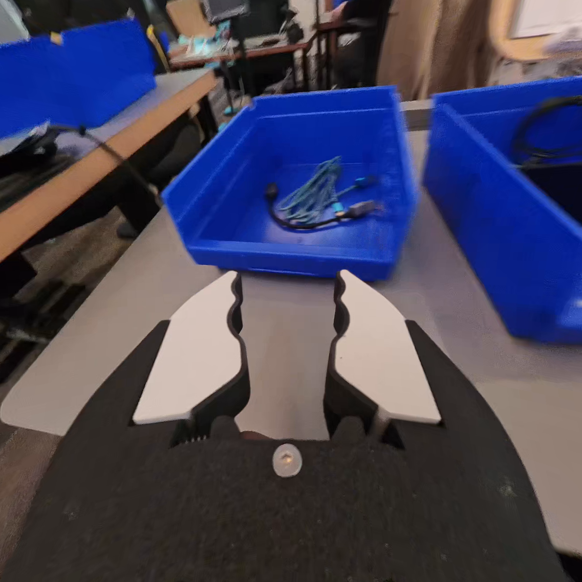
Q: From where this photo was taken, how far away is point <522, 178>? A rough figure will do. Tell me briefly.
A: I'd say 18 centimetres.
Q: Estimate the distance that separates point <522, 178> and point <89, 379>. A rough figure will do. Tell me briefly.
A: Approximately 39 centimetres.
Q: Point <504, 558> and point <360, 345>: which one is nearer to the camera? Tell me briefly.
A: Point <504, 558> sits closer.
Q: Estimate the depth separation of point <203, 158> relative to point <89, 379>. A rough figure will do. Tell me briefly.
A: Roughly 5 centimetres farther from the camera.
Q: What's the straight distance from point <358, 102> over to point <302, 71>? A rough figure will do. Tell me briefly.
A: I'd say 237 centimetres.
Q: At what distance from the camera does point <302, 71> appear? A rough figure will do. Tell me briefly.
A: Roughly 210 centimetres from the viewpoint.
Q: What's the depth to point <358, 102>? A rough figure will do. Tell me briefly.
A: 36 centimetres or so.
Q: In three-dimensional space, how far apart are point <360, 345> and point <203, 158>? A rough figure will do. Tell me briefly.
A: roughly 28 centimetres
